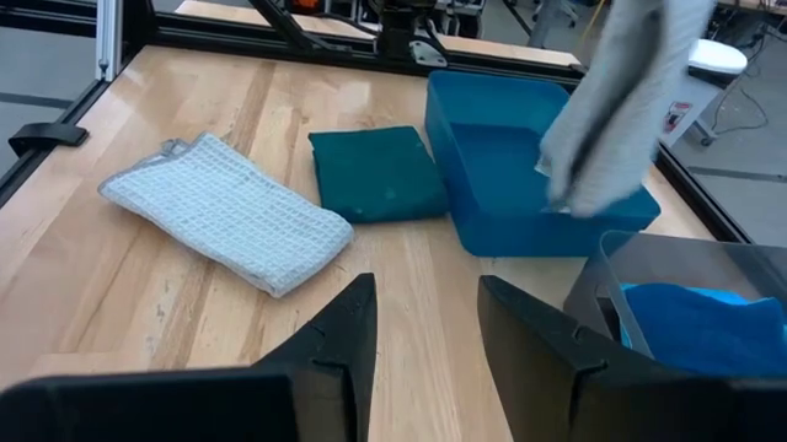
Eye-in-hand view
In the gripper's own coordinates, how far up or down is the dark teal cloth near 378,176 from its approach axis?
It's 4.3 cm down in the gripper's frame.
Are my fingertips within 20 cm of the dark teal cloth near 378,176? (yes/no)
No
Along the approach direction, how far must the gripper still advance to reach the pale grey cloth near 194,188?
About 25.0 cm.
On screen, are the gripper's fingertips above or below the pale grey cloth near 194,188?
In the picture, the gripper's fingertips are below the pale grey cloth near 194,188.
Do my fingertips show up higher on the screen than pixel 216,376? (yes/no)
Yes.
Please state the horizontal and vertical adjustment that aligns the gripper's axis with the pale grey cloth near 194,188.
It's 19.3 cm to the left and 4.1 cm down.
